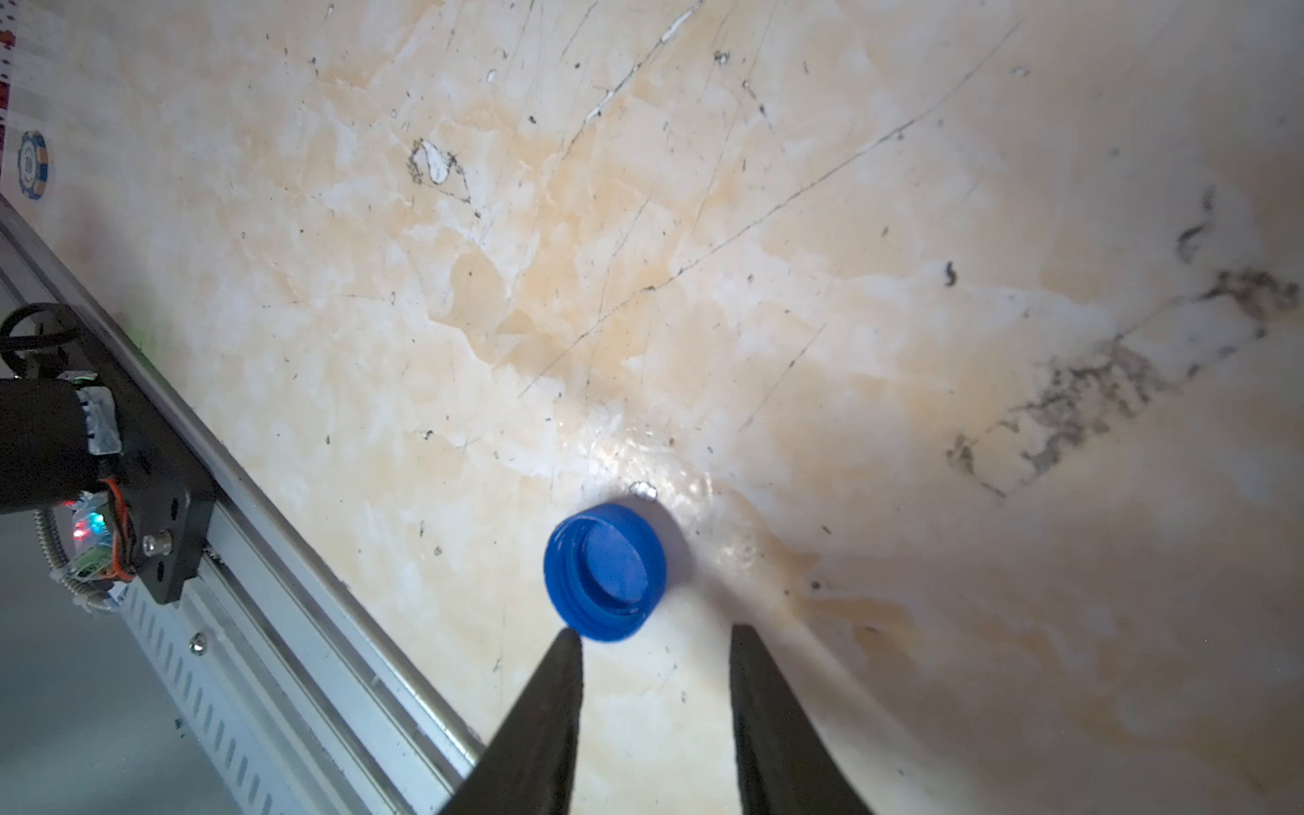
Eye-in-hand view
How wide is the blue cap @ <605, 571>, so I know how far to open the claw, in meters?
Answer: Something like 0.03 meters.
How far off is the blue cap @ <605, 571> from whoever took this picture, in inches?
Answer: It's 5 inches away.
